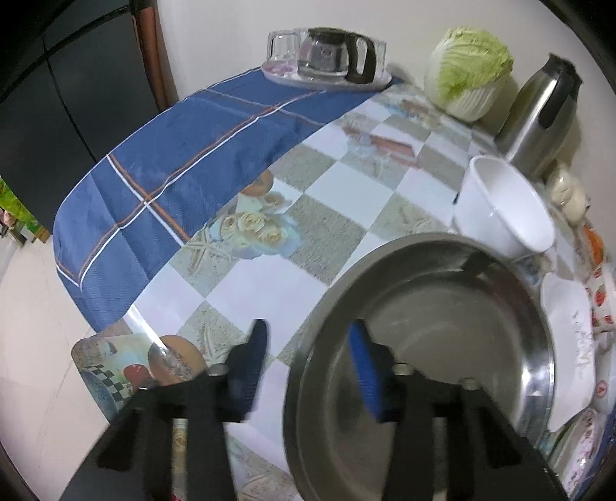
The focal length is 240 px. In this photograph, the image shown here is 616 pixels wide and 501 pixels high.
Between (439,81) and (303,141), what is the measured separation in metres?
0.295

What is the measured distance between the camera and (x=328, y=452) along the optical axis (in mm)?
111

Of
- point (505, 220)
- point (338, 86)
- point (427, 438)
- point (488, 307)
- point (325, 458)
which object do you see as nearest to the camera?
point (427, 438)

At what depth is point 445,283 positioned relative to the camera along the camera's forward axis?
0.543 feet

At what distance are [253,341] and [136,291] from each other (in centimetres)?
12.8

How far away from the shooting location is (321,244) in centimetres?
18.3

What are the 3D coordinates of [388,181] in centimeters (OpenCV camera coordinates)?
(8.3, -8.4, 22.0)

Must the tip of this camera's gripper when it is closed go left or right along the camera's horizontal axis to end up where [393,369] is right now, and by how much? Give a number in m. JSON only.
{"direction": "right", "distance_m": 0.032}

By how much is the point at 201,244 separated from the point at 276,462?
0.172m

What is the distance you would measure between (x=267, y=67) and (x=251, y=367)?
1.735 feet

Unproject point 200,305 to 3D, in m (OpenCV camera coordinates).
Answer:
(-0.077, 0.029, 0.157)

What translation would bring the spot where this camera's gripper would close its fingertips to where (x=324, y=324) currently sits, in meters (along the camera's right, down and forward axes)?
(0.010, -0.002, -0.006)

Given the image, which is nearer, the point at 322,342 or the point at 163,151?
the point at 322,342

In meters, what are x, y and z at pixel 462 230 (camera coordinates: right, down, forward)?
(0.154, -0.034, 0.195)

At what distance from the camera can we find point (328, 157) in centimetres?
23.1

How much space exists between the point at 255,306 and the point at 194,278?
0.178 feet

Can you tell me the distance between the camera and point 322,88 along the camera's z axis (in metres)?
0.319

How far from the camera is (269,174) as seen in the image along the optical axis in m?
0.216

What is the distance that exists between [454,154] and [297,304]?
0.301 metres

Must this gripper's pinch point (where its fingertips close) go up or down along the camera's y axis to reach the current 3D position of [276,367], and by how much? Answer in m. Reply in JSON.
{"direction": "down", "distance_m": 0.032}

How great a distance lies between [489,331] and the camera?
0.153 m

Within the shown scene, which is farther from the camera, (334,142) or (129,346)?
(334,142)

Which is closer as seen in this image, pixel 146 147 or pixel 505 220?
pixel 505 220

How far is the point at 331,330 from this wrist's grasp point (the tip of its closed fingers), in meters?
0.014

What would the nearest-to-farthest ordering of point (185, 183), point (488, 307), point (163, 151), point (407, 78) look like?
point (488, 307), point (185, 183), point (163, 151), point (407, 78)

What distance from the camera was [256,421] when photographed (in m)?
0.123

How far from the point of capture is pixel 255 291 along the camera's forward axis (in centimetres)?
16.5
